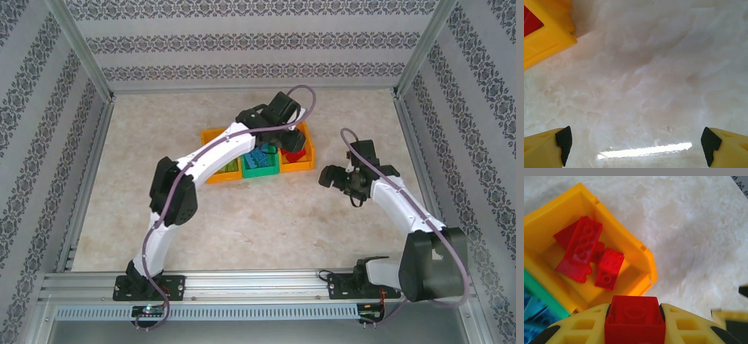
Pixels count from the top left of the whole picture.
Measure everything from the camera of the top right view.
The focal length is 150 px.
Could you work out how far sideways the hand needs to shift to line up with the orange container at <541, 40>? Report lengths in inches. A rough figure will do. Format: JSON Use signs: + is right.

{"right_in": -4}

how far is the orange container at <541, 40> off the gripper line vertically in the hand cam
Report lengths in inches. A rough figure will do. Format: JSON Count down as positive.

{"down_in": -2}

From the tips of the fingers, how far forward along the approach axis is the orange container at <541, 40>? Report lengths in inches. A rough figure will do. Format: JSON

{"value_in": 3}

